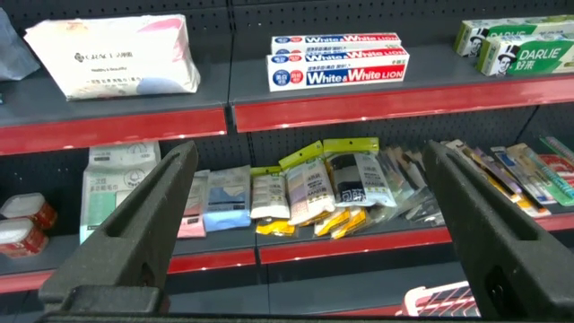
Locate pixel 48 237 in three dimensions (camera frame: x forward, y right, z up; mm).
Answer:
(787, -608, -193)

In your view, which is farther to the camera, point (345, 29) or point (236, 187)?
point (236, 187)

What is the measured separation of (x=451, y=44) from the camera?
563 mm

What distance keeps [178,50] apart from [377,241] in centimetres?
59.6

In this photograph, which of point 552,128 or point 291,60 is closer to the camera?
point 291,60

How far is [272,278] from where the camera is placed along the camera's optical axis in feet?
3.515

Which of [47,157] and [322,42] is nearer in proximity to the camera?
[322,42]

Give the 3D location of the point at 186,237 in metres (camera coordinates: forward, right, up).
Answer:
(0.754, -0.239, -0.186)

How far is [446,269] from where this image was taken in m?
1.060

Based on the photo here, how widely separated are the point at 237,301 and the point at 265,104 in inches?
32.00

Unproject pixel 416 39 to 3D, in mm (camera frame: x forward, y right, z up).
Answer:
(587, 267, 247)

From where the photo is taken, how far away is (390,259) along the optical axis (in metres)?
1.094

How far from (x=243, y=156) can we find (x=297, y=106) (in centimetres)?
47.0

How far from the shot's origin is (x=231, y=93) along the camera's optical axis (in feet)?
1.506

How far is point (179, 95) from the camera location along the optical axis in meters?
0.466

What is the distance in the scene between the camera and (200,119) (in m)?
0.441

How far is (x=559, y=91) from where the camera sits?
46.7 centimetres

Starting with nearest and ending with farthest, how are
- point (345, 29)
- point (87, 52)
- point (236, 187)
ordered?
point (87, 52), point (345, 29), point (236, 187)

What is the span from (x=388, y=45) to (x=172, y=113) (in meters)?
0.345

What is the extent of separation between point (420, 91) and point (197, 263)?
62.0 cm

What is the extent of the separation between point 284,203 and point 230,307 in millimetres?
464

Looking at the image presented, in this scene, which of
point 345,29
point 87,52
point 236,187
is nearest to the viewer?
point 87,52

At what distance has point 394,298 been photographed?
1000mm
